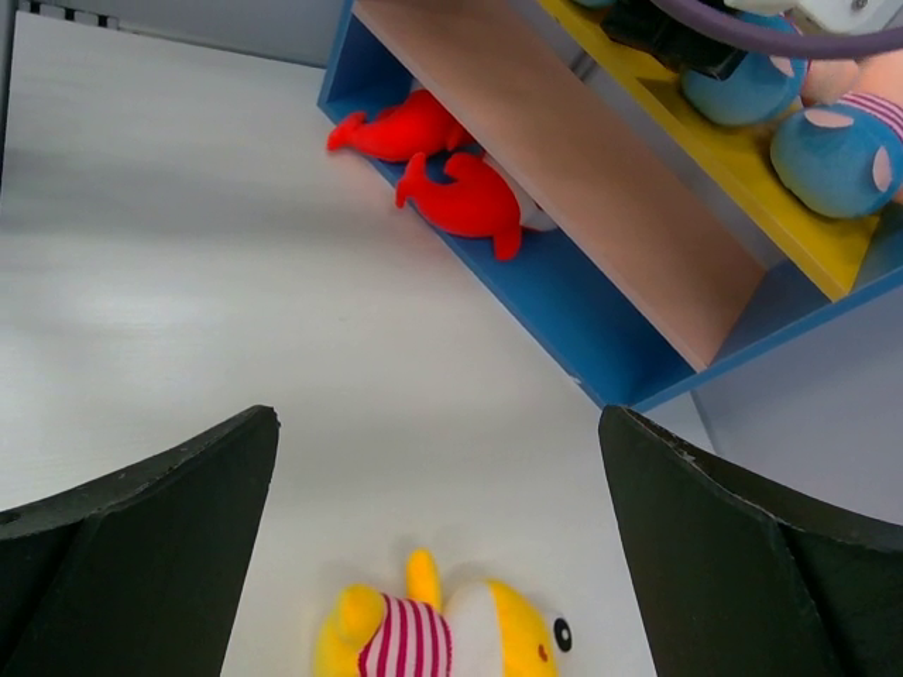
Prompt: Say whether the arm needs to shift left or right to align with the yellow toy seen at (487, 633). Reply in plain English.
Response: Easy: right.

Prompt: What is the lateral distance, with direction, from the gripper tips to the yellow board seen at (828, 247) in m? Reply in plain English.
Response: Around 0.289 m to the right.

Prompt: Along the approach direction, how far is the yellow toy seen at (487, 633) past the fingertips in m? Reply in plain English.
Response: Something like 0.010 m.

